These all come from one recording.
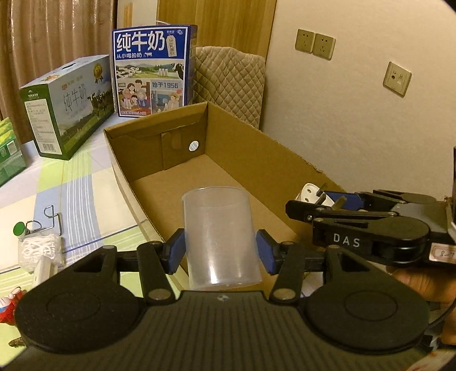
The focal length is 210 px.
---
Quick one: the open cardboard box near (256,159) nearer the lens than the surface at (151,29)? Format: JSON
{"estimate": true}
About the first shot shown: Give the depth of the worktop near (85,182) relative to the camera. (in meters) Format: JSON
{"estimate_m": 0.376}
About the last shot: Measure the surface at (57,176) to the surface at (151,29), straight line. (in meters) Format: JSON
{"estimate_m": 0.420}
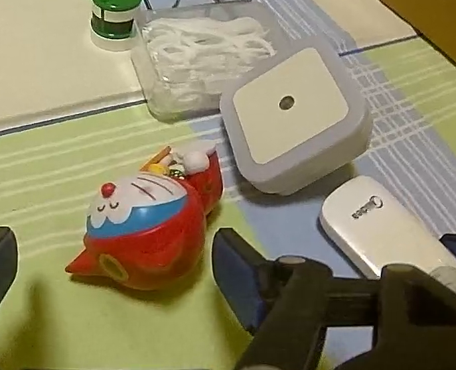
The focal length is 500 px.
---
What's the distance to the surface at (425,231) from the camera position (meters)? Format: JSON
{"estimate_m": 0.221}
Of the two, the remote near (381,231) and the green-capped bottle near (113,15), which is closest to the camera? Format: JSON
{"estimate": "remote"}
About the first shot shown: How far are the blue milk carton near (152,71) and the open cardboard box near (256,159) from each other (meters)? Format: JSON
{"estimate_m": 0.380}
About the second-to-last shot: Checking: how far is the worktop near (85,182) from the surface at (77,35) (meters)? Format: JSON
{"estimate_m": 1.127}
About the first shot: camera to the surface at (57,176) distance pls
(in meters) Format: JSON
{"estimate_m": 0.376}
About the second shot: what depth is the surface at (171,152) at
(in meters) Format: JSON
{"estimate_m": 0.204}
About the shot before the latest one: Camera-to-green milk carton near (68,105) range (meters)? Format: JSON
{"estimate_m": 0.375}
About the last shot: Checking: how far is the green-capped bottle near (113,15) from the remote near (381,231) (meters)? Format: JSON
{"estimate_m": 0.181}
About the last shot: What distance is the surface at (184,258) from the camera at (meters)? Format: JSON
{"estimate_m": 0.175}
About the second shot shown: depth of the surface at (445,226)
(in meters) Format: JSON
{"estimate_m": 0.246}
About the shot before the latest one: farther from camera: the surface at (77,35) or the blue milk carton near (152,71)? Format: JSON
{"estimate": "surface at (77,35)"}
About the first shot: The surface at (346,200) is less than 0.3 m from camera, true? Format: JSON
{"estimate": true}
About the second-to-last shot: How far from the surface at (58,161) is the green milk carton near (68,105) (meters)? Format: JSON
{"estimate_m": 0.140}
